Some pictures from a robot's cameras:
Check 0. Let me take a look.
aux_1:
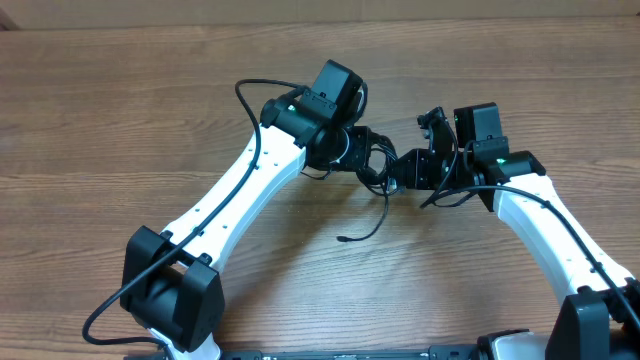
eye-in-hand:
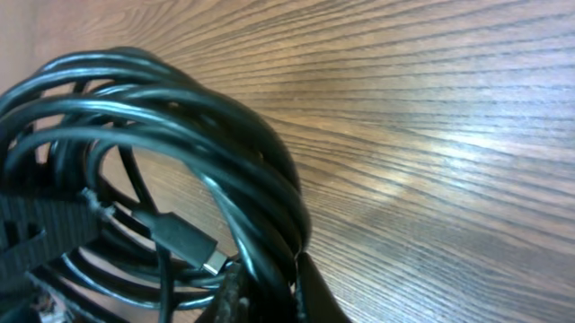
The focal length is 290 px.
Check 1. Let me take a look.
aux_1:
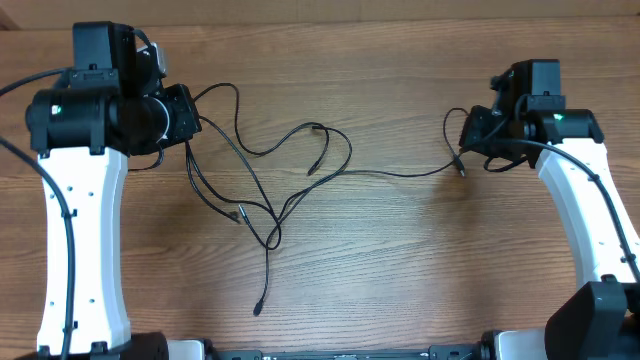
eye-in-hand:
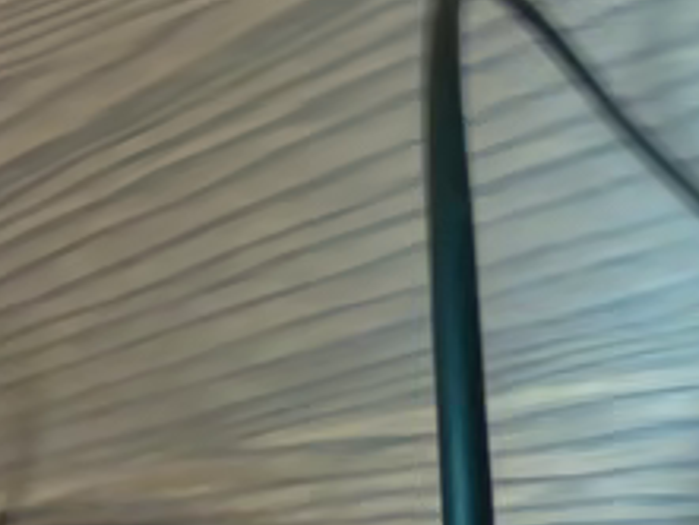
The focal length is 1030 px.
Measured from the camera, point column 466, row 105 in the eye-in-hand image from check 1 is 259 millimetres away.
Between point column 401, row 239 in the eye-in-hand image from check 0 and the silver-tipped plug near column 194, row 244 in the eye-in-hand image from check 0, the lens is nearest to the silver-tipped plug near column 194, row 244 in the eye-in-hand image from check 0.
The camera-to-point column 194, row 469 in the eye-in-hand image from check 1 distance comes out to 300 millimetres.
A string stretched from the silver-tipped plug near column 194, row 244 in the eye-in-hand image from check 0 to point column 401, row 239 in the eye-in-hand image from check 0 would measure 143 millimetres.
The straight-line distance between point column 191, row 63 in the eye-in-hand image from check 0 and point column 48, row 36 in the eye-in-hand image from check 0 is 541 millimetres.
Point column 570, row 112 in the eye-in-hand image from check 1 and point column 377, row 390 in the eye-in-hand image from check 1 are 88 millimetres apart.
